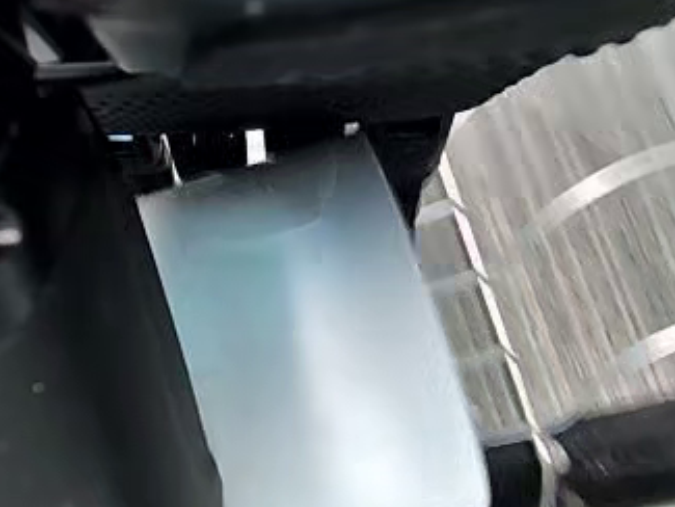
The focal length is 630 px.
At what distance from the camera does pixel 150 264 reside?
0.240ft

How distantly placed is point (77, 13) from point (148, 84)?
0.077 feet

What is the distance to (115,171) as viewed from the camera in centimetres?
7.4

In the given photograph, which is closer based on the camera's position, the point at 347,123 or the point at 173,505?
the point at 173,505

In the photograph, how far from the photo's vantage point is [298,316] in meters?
0.107

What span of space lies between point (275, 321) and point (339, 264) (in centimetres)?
1.5

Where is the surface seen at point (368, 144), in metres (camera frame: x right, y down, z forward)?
(0.005, -0.019, 0.116)

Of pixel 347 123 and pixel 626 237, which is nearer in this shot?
pixel 347 123

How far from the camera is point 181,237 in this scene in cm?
10.9

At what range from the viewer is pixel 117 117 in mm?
78

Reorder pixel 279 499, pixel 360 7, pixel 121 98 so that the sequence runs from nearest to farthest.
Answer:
pixel 360 7 → pixel 121 98 → pixel 279 499

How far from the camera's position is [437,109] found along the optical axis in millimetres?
96

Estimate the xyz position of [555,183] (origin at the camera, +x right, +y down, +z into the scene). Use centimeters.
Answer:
(19.0, -6.0, 60.8)

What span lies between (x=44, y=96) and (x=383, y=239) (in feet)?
0.216

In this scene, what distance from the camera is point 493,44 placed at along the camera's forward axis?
5.6cm

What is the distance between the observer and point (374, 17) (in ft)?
0.161

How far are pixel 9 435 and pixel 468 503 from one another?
0.266ft

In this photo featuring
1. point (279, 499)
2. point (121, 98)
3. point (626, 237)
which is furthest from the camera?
point (626, 237)

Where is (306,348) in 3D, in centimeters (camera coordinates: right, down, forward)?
(-0.5, 1.6, 10.6)

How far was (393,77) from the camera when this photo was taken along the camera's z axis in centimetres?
7.3

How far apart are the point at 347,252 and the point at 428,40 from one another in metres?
0.059
